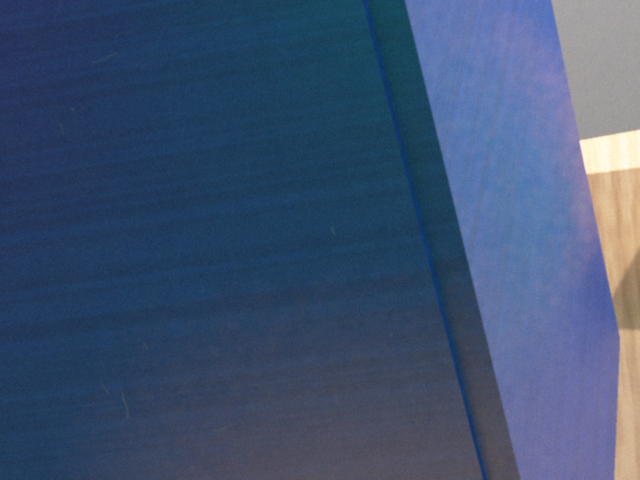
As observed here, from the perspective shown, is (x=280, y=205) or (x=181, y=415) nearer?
(x=280, y=205)

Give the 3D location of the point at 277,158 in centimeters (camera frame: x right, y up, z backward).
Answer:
(-0.9, 1.6, -38.5)

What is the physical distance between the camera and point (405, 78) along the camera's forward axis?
375 millimetres

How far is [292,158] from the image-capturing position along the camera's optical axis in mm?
384

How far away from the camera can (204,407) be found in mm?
418

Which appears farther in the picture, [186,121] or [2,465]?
[2,465]

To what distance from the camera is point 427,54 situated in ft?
1.252

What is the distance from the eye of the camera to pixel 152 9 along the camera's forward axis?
37.3 cm

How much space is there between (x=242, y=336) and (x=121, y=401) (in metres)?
0.034

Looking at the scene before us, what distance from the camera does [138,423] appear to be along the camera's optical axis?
42.3cm

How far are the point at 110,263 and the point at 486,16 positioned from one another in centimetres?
11.8

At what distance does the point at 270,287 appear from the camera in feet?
1.312

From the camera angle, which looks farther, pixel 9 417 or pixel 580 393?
pixel 580 393

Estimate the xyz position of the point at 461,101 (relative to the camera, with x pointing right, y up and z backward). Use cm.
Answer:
(3.0, 3.0, -41.2)

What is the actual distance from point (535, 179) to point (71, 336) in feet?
0.481

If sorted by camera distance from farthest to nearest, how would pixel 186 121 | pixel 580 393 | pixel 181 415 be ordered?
pixel 580 393 → pixel 181 415 → pixel 186 121

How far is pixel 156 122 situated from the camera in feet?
1.263

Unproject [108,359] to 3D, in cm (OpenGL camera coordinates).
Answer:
(-4.6, -2.6, -41.6)

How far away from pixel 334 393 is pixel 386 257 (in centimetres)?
3.6

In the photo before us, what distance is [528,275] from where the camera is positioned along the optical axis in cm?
46.9

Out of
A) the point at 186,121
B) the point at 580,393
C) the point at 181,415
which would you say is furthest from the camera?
the point at 580,393

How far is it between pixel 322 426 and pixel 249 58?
8.7 cm

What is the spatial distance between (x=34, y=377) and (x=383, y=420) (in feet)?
0.254
